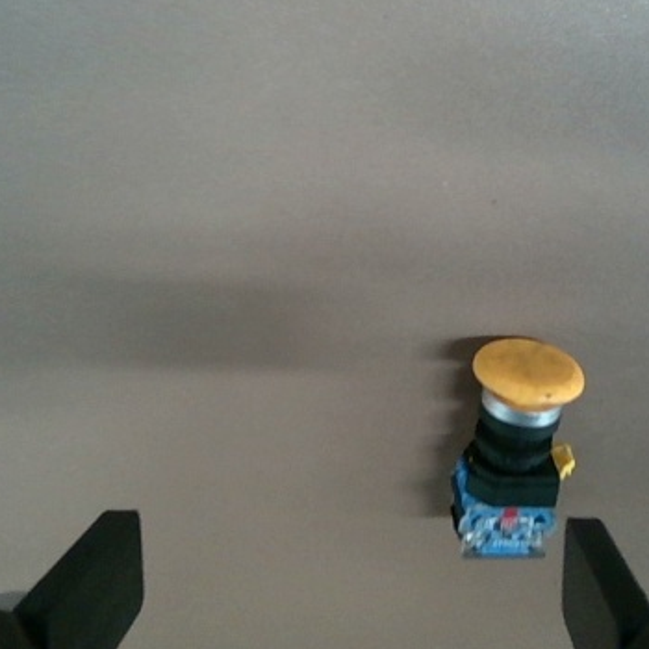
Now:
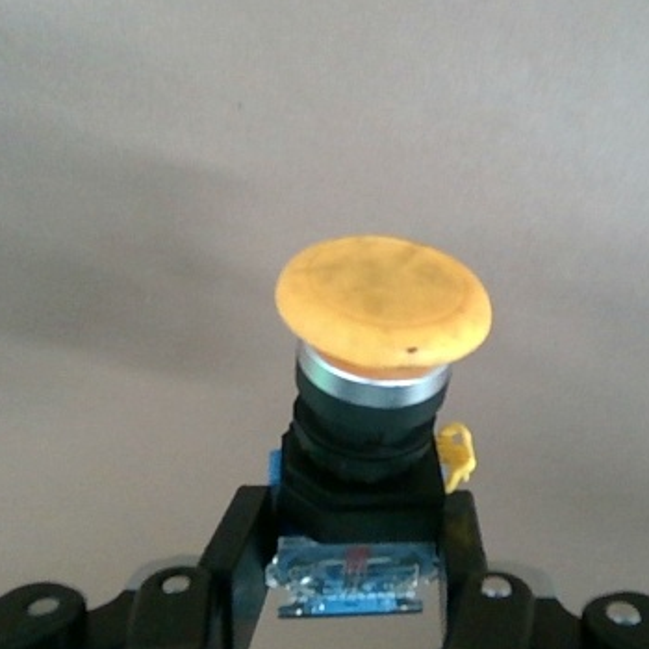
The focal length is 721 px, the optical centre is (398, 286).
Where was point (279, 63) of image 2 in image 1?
[531, 157]
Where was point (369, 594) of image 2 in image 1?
moved
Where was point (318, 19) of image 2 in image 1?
[567, 100]
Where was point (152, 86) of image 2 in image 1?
[403, 212]
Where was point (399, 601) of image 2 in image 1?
moved
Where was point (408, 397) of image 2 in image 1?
moved
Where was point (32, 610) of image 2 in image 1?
on the gripper
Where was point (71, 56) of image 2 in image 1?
[316, 203]
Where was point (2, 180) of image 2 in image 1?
[269, 339]
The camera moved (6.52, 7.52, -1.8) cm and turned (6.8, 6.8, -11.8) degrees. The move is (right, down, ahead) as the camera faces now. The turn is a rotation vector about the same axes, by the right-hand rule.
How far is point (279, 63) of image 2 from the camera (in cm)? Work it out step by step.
Same point in image 1: (531, 157)
Lens distortion: small
With the camera's turn undone = (531, 157) rotated by (-6.8, -6.8, 11.8) degrees = (458, 265)
Parallax in y = 265 − 63 = 202 px
Pixels from centre = 265 − 286 = -21 px
Depth = (focal length × move down − pixels from centre × move ahead) ÷ parallax = (721 × 7.52 − (-21) × (-1.8)) ÷ 202 = (5421.92 − 37.8) ÷ 202 = 5384.12 ÷ 202 = 26.7 cm
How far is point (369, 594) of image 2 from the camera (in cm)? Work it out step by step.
Same point in image 1: it moved, so can't triangulate
Depth ≈ 15.0 cm
